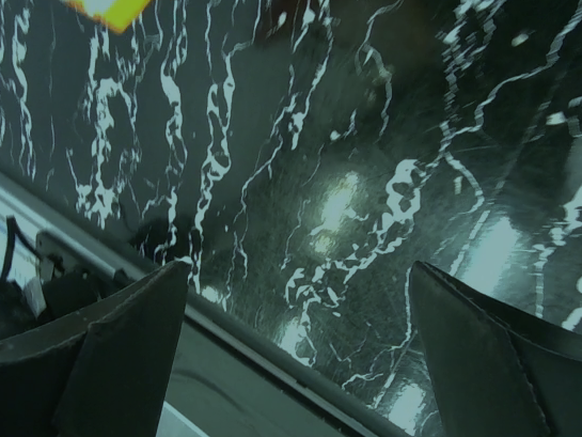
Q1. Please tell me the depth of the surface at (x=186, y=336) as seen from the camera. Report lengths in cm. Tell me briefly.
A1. Roughly 43.6 cm.

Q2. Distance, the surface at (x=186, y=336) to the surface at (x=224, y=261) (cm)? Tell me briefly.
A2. Just about 10.9 cm.

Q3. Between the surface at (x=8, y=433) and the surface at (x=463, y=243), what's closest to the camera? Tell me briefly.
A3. The surface at (x=8, y=433) is nearer the lens.

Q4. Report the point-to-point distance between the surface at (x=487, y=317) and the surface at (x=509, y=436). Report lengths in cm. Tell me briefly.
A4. It comes to 2.4 cm.

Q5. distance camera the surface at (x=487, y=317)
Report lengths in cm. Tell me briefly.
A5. Roughly 9.2 cm from the viewpoint.

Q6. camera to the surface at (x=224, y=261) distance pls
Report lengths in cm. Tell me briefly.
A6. The depth is 38.3 cm.

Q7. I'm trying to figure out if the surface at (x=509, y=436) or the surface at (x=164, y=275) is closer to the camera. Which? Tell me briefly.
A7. Should be the surface at (x=509, y=436).

